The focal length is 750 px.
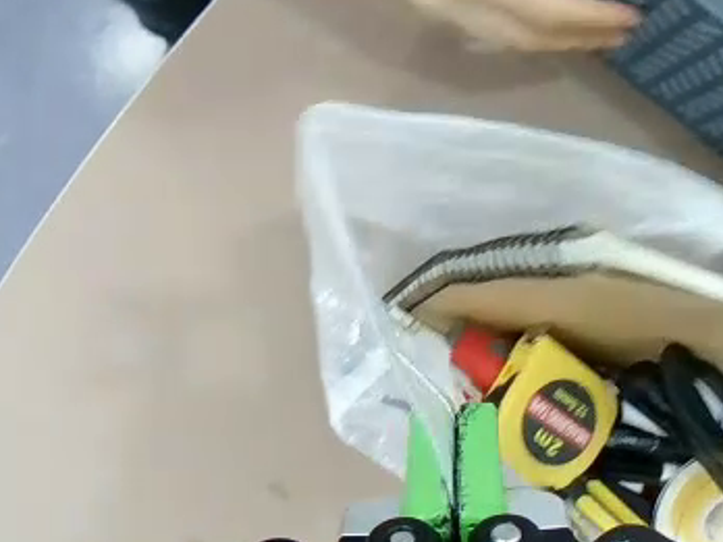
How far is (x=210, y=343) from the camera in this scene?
0.395 meters

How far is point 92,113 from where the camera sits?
128.8cm

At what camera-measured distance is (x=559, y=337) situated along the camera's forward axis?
329 mm

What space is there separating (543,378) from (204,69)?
0.778 ft

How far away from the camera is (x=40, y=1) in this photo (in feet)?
4.222

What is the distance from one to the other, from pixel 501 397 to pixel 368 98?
0.572 ft

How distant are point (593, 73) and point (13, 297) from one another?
0.347 metres

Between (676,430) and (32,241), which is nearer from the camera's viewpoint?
(676,430)

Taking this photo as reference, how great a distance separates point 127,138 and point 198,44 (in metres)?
0.063

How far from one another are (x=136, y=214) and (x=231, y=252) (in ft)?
0.185

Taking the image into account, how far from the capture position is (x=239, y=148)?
0.393 m

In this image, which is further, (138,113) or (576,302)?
(138,113)

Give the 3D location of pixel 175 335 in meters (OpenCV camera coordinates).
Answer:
(-0.100, 0.034, 0.394)

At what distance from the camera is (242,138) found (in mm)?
393

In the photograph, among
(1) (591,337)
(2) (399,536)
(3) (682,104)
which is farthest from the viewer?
(3) (682,104)

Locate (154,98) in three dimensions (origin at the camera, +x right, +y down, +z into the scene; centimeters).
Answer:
(-11.4, -9.1, 39.1)

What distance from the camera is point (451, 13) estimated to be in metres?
0.293

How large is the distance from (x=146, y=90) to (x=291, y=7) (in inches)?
3.56

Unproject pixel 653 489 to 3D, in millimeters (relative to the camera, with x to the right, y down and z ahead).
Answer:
(144, 112, 349)

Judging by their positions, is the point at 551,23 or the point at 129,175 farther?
the point at 129,175

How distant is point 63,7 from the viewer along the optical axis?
1287 mm

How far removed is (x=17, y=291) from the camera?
0.392 m

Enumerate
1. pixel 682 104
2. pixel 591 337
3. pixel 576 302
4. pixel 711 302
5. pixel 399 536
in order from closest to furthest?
pixel 399 536 < pixel 711 302 < pixel 576 302 < pixel 591 337 < pixel 682 104
